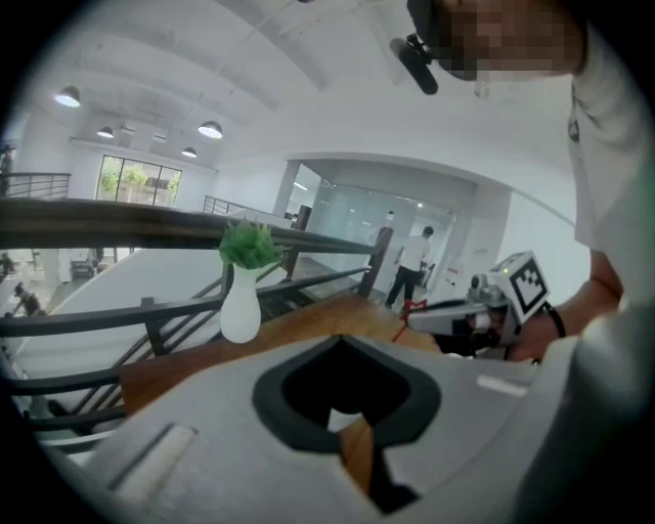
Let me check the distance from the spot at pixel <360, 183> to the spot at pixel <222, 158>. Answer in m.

4.91 metres.

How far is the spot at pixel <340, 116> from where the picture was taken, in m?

1.97 metres.

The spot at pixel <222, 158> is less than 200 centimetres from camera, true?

No.

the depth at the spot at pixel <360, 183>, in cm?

390 centimetres.

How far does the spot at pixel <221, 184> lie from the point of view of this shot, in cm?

453 centimetres.

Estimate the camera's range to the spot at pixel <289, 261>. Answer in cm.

257 centimetres.

